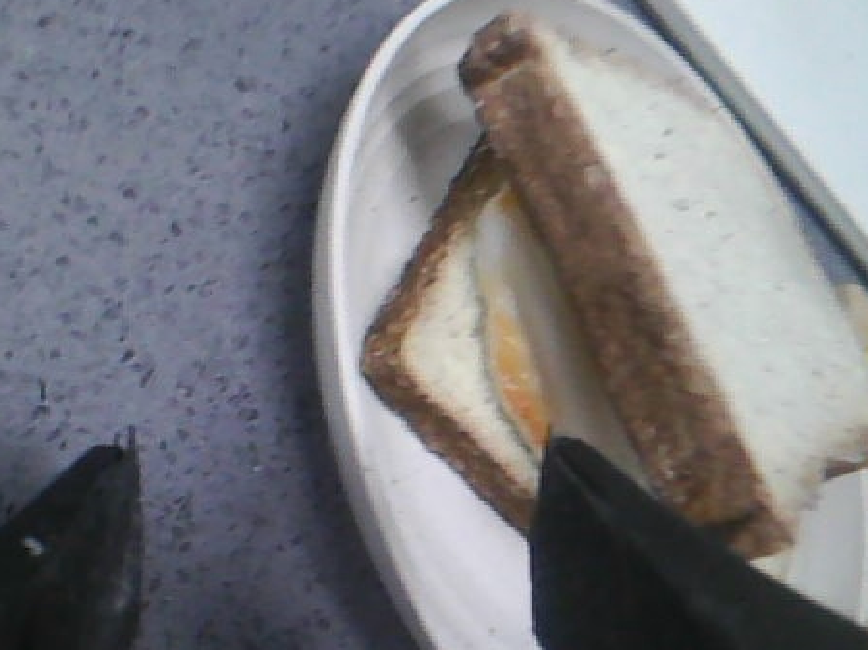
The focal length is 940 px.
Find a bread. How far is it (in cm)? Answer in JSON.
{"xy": [726, 350], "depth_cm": 18.1}
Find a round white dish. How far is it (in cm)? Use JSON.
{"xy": [452, 562], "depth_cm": 19.9}
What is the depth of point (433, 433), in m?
0.197
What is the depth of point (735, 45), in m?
0.360
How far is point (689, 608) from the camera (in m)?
0.078
